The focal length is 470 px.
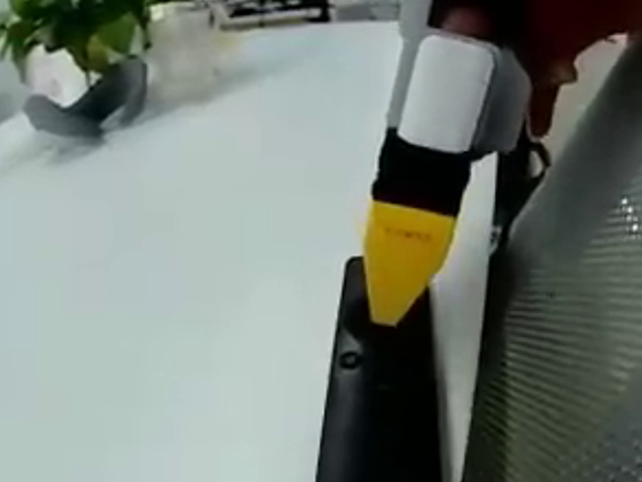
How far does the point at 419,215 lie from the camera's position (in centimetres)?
13.4

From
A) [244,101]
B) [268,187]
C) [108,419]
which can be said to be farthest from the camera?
[244,101]

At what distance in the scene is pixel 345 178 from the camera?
326 mm

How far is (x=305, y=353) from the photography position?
0.615 ft

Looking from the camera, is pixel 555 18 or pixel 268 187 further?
pixel 268 187

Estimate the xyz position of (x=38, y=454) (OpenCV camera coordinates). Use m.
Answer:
(-0.124, 0.083, 0.155)

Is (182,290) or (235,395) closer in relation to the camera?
(235,395)

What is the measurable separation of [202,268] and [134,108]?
0.42m

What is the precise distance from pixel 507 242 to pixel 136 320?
18.9 cm

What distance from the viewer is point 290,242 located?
0.863ft

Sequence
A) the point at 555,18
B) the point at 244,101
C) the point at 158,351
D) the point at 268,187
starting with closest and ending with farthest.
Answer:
the point at 555,18 → the point at 158,351 → the point at 268,187 → the point at 244,101

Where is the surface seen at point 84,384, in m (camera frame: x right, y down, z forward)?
(-0.112, 0.061, 0.187)

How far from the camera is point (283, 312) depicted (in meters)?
0.21

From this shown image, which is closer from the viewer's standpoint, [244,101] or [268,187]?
[268,187]

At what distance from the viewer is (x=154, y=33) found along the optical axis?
1.857ft

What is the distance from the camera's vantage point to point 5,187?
0.46 m

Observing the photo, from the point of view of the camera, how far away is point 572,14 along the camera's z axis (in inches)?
4.83

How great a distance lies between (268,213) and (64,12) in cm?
49.2

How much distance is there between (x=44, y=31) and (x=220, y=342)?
0.58 metres

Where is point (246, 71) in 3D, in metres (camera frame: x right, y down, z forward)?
(-0.128, -0.283, 0.729)

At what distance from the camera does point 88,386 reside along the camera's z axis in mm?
185

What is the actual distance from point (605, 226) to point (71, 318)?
0.856 feet

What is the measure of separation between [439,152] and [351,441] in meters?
0.09
